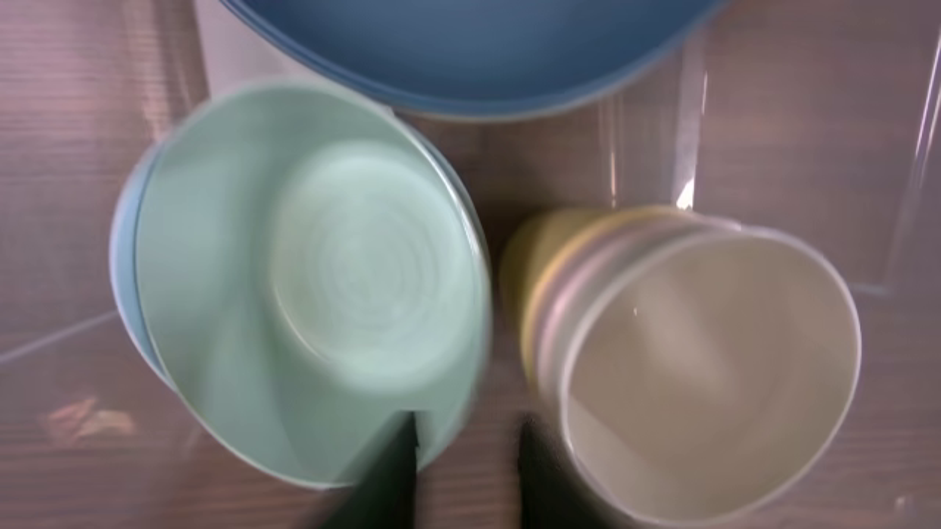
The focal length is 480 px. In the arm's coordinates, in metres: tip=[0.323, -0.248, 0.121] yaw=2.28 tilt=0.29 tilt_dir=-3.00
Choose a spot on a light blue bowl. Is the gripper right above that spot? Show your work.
Light blue bowl: pixel (478, 59)
Where the gripper would land: (425, 279)
Error right in the picture ≈ 0.018 m
Error up in the picture ≈ 0.090 m
Picture right, in the arm's axes = (cos(yaw), sin(yaw)) = (cos(2.28), sin(2.28)) = (-0.651, 0.759)
Picture up, in the arm's axes = (-sin(yaw), cos(yaw)) = (-0.759, -0.651)
Move = error right × picture right + error up × picture up = 0.018 × (-0.651, 0.759) + 0.090 × (-0.759, -0.651) = (-0.080, -0.045) m
New position = tip + move = (0.323, -0.248) + (-0.080, -0.045) = (0.243, -0.293) m
Length of the move = √((-0.080)² + (-0.045)²) = 0.092 m
Lined up (within 0.02 m)? 0.092 ≥ 0.02, so no
